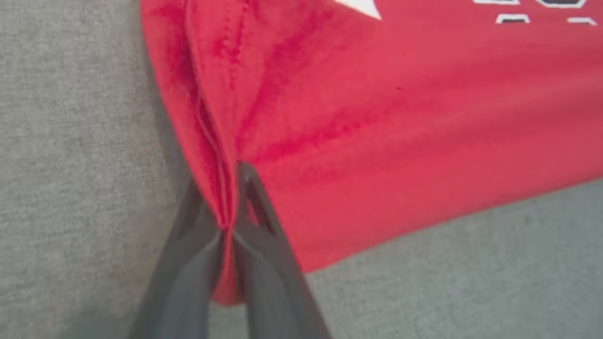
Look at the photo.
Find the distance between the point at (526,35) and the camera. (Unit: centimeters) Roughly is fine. Around 18 cm
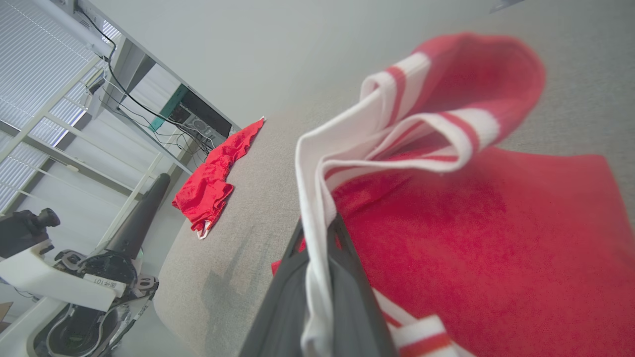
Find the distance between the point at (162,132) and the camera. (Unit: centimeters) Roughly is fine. Around 165 cm
